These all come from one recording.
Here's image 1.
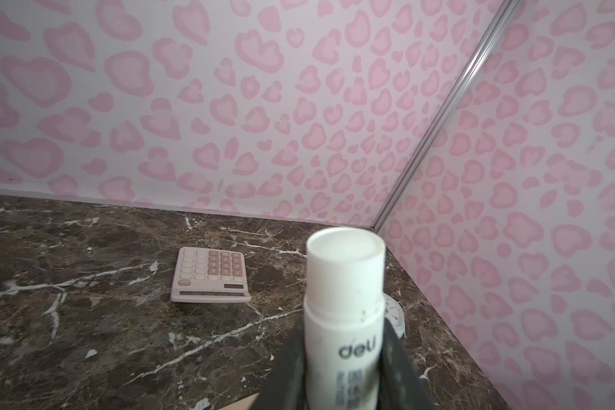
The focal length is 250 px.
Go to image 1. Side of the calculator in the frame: left.
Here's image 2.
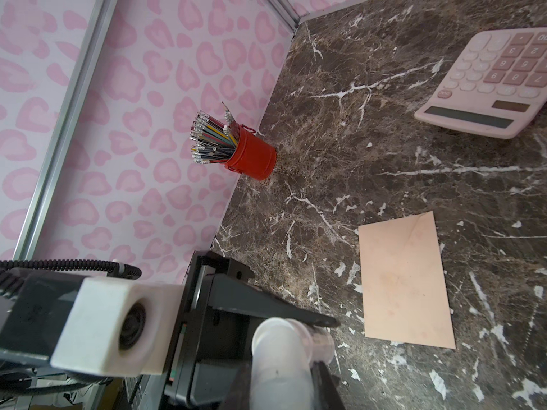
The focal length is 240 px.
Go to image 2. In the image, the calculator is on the right.
